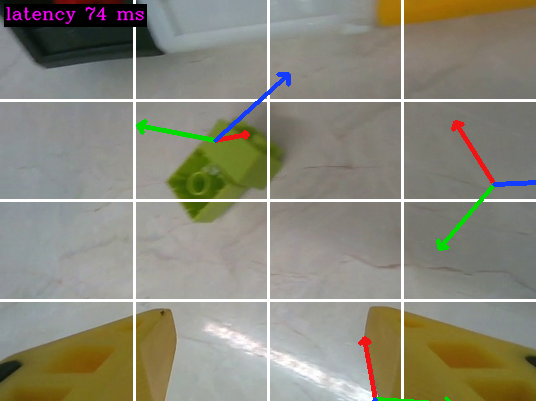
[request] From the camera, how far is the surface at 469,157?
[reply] I'd estimate 5.8 inches.
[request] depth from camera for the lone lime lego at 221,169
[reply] 6.7 inches from the camera.
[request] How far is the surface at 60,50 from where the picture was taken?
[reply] 8.9 inches from the camera.
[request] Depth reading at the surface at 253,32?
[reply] The depth is 6.4 inches.
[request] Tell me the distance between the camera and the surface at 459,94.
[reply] Looks like 6.0 inches.
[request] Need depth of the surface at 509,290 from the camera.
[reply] Maybe 5.4 inches.
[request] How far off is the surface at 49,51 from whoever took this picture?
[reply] It's 9.1 inches away.
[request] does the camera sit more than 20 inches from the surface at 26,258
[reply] no
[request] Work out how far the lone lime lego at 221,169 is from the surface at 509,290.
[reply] Best guess: 5.5 inches.
